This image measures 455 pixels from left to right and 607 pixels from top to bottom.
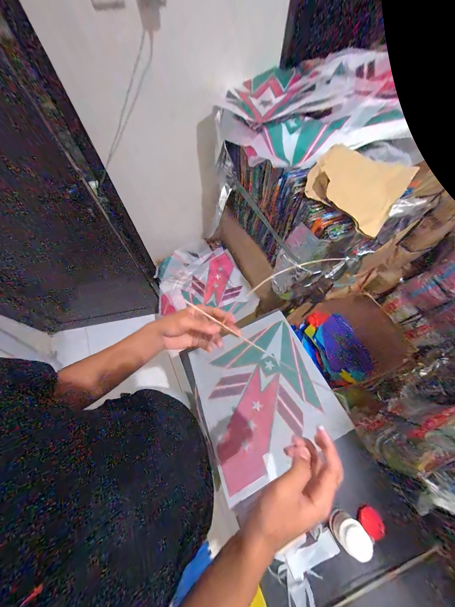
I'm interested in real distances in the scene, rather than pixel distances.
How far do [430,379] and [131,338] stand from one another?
1.249 meters

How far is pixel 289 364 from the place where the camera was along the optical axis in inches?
26.30

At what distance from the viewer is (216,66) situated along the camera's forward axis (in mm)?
946

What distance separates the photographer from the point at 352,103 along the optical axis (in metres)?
0.616

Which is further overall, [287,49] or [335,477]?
[287,49]

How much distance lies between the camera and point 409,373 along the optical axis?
107.5 centimetres

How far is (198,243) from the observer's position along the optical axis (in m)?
1.204

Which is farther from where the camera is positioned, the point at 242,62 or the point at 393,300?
the point at 393,300

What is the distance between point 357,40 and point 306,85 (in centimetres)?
34.0

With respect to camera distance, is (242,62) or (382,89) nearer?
(382,89)

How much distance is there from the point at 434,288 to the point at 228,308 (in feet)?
3.773

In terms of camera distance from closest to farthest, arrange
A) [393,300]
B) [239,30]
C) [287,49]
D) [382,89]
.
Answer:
[382,89], [287,49], [239,30], [393,300]

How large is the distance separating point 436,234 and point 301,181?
1.077m

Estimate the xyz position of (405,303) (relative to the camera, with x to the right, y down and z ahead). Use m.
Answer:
(1.124, 0.001, 1.263)

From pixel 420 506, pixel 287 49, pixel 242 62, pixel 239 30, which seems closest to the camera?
pixel 420 506

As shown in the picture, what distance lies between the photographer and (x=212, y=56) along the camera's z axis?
886mm

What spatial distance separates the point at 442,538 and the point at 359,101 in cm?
118.4

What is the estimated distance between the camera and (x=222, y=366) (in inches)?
26.46

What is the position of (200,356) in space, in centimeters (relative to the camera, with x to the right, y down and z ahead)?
(-9.1, 18.0, 67.7)

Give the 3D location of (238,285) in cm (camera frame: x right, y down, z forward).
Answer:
(5.8, -10.1, 109.8)

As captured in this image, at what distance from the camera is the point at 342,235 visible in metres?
0.541

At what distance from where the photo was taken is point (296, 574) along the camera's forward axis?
44.1 cm

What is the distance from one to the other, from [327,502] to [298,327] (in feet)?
4.030
